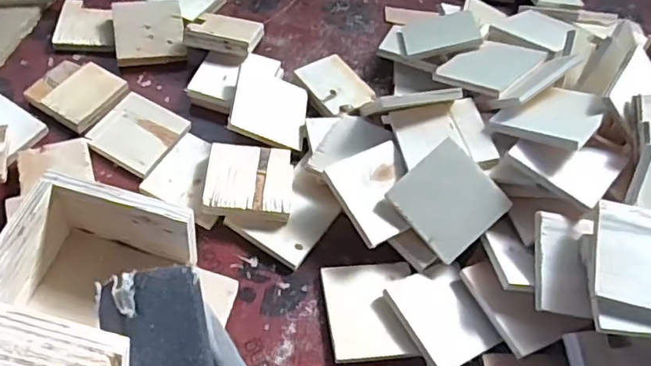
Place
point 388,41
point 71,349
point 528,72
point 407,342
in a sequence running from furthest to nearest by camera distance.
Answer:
point 388,41
point 528,72
point 407,342
point 71,349

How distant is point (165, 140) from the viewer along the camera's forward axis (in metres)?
0.624

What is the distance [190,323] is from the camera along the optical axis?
0.759 ft

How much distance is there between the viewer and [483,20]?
0.728 metres

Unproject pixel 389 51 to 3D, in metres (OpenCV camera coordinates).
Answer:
(0.079, -0.165, 0.724)

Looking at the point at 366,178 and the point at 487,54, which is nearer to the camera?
the point at 366,178

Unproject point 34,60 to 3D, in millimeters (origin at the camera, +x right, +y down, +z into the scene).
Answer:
(-372, -156, 686)

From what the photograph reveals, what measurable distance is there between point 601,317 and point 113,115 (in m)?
0.523

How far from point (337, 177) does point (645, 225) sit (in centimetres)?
27.0

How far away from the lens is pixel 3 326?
0.197 m

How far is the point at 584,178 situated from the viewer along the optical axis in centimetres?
57.5

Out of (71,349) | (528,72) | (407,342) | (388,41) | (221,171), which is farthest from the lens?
(388,41)

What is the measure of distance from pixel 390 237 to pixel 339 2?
1.316 feet

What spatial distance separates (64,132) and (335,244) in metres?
0.329

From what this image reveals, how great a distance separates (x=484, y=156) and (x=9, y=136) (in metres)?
0.501

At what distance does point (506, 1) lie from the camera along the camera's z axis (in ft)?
2.747

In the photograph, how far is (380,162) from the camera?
59.5cm

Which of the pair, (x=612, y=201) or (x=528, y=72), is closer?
(x=612, y=201)

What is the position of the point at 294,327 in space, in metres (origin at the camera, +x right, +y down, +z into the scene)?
(-0.030, 0.135, 0.539)

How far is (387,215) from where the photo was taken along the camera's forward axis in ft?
1.876

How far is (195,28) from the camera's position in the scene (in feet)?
2.226

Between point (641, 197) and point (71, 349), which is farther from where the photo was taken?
point (641, 197)

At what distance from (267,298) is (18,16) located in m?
0.513
